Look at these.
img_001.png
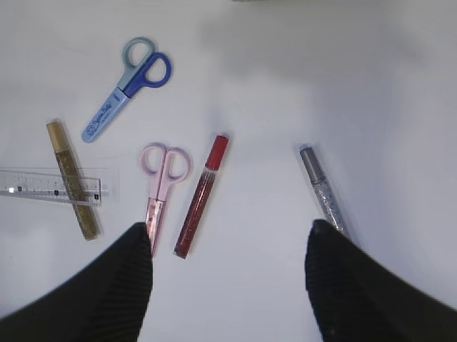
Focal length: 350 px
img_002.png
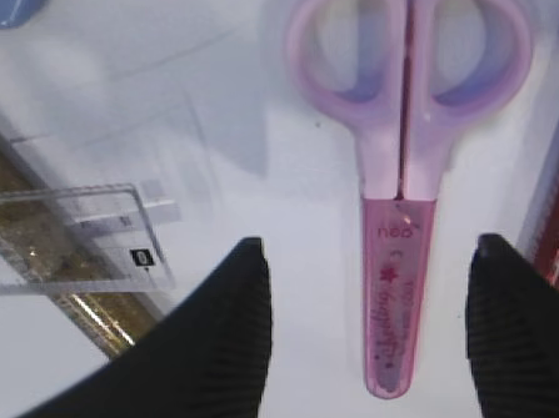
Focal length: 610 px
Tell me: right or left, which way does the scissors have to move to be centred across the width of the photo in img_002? left
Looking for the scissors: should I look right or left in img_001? left
